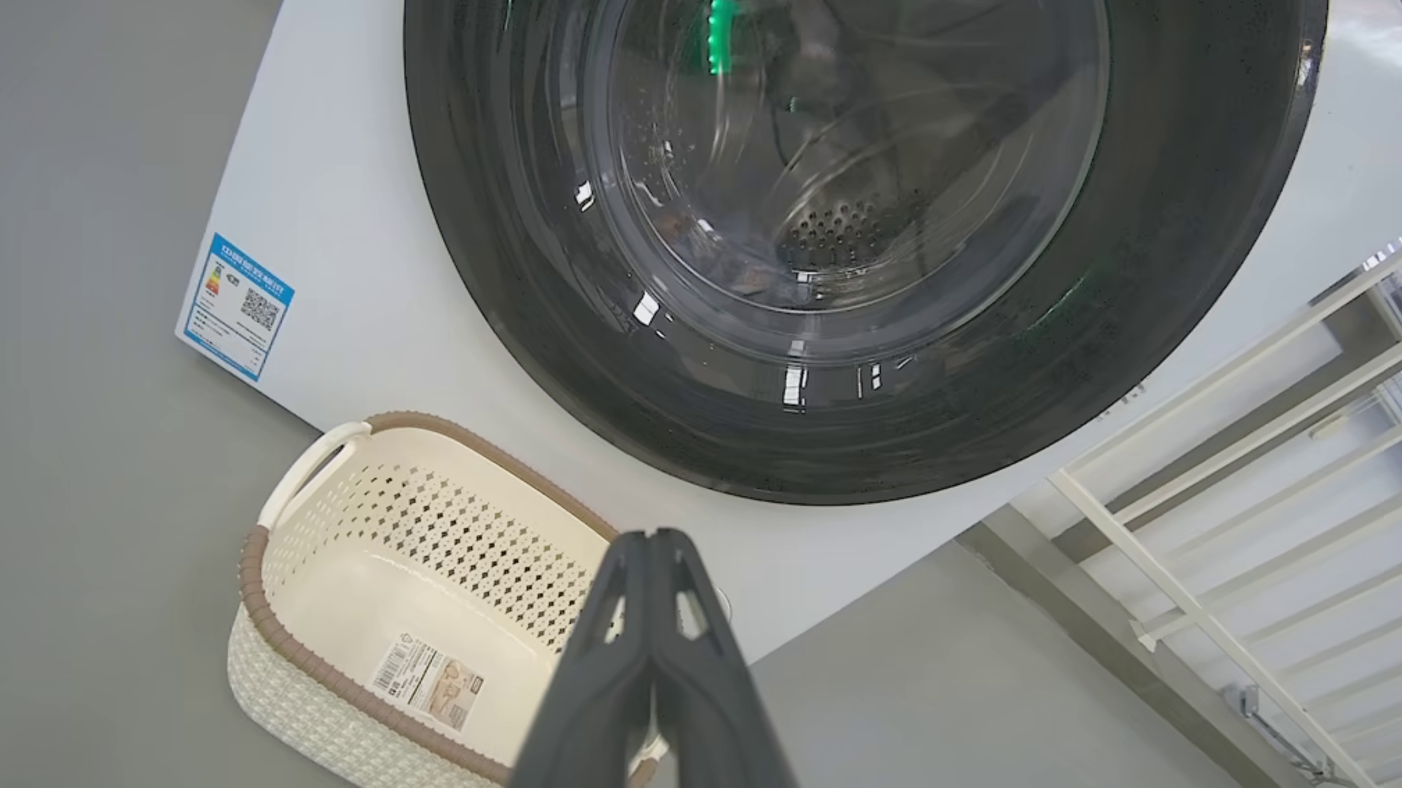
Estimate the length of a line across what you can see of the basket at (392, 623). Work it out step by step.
Real size ≈ 23.0 cm
Edge pixels: (328, 769), (475, 436)
Apparent size = √((475 − 328)² + (769 − 436)²) = 364 px
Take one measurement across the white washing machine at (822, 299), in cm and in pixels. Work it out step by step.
Real size ≈ 74.8 cm
Edge pixels: (184, 299), (1308, 299)
Apparent size = 1308 − 184 = 1124 px
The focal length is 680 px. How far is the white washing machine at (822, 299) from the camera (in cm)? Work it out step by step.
Depth = focal length × real size ÷ apparent size = 680 × 74.8 ÷ 1124 = 45.3 cm
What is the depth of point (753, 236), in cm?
43.7
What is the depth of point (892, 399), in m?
0.431
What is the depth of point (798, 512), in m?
0.528
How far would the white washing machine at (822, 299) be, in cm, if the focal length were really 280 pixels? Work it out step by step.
Depth = focal length × real size ÷ apparent size = 280 × 74.8 ÷ 1124 = 18.6 cm
